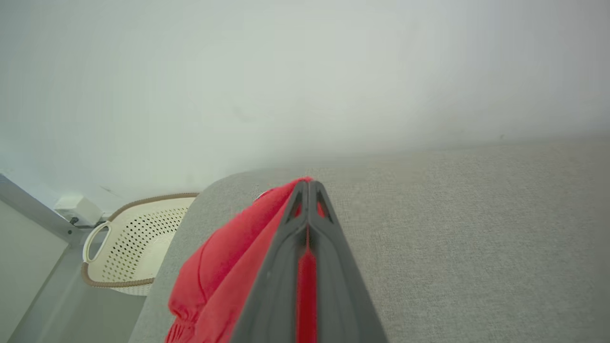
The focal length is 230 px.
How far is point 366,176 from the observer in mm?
305

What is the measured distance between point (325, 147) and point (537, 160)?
32.9 centimetres

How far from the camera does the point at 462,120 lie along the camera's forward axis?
1.445 feet

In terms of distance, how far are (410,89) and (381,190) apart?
226 millimetres

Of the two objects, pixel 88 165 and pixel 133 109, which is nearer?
pixel 133 109

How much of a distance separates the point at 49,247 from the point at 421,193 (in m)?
0.832

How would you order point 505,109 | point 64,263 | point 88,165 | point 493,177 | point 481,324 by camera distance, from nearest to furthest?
point 481,324, point 493,177, point 505,109, point 88,165, point 64,263

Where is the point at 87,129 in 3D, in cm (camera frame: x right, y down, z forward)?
(-42.2, -10.0, 43.1)

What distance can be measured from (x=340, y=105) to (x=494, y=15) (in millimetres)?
261

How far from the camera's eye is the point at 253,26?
0.328 meters

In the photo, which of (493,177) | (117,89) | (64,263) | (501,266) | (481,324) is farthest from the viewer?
(64,263)

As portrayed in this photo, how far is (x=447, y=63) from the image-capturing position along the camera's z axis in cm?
36.7

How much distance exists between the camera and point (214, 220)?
0.286 metres

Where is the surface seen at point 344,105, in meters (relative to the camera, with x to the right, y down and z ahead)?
(0.074, -0.137, 0.414)

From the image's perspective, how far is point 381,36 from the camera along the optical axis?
34.0cm

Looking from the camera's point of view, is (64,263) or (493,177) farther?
(64,263)

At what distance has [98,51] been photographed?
1.118ft

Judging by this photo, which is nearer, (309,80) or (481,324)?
(481,324)

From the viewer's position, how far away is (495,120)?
441 millimetres

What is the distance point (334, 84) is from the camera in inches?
15.26

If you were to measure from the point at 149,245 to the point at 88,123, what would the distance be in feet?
1.102

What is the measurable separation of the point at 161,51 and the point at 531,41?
1.919ft

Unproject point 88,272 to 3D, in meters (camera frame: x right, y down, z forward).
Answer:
(-0.463, 0.199, 0.470)
